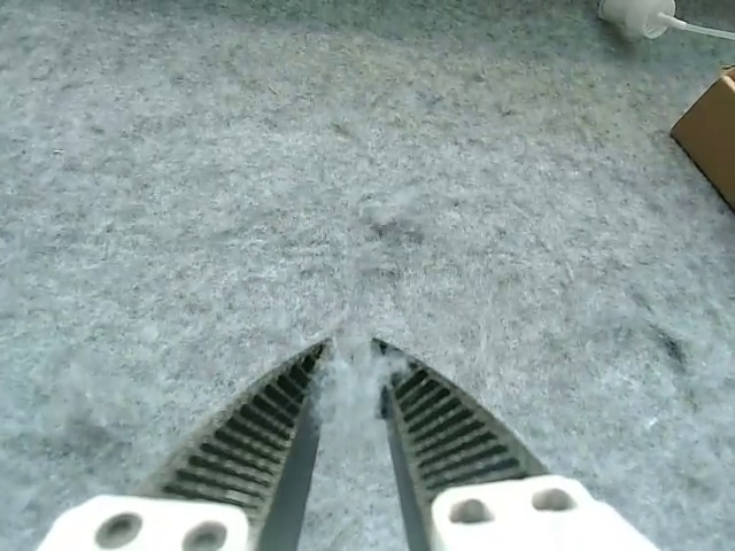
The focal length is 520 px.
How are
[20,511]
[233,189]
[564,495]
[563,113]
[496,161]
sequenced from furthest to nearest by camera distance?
[563,113] → [496,161] → [233,189] → [20,511] → [564,495]

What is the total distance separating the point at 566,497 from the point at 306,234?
15.7 cm

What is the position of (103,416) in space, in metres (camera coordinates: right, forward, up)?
(-0.085, 0.167, -0.045)

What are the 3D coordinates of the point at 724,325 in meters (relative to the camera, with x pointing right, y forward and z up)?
(0.164, 0.239, -0.023)

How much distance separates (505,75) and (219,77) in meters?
0.16

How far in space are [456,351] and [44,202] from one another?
0.17m

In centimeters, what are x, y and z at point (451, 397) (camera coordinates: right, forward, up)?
(1.8, 11.0, -2.6)

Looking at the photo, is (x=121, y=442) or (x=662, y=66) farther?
(x=662, y=66)

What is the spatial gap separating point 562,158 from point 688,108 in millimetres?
111

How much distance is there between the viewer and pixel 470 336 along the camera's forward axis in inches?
8.22

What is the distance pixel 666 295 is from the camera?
0.24 metres

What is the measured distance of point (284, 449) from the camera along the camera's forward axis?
95 mm

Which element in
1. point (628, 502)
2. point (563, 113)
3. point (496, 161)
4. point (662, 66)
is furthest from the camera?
point (662, 66)

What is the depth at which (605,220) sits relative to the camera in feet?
0.84

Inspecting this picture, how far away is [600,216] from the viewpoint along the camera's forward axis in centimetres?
25.6

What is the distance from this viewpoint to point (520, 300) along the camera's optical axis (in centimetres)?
22.2

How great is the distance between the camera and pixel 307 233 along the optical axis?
8.51 inches

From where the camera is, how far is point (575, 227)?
24.9 centimetres

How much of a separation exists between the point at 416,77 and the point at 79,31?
16.5 centimetres

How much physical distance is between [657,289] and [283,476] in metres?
0.21

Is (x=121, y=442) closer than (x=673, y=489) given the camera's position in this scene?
Yes

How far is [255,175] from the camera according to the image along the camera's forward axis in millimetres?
225

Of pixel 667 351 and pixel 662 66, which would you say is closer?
pixel 667 351
